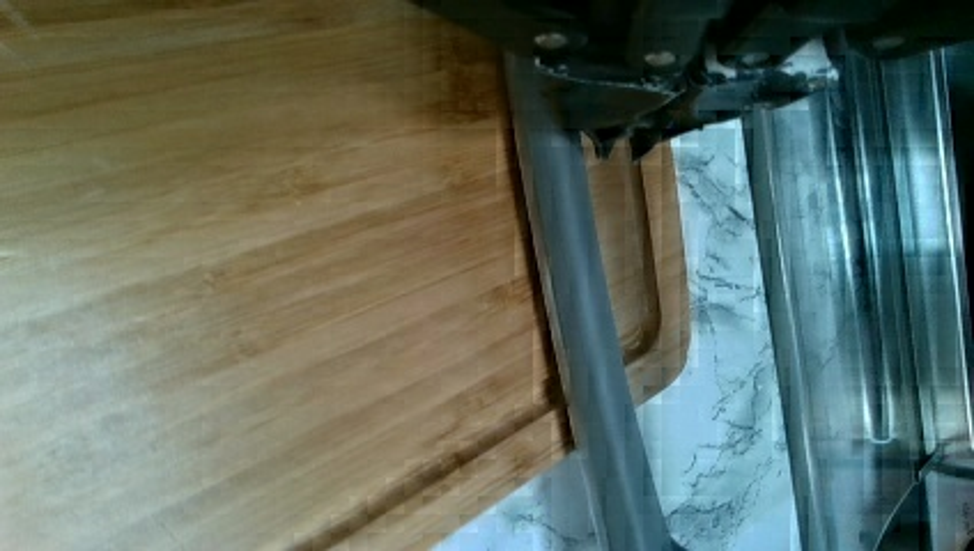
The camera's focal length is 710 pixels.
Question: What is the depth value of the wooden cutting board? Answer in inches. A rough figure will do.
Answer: 6 in

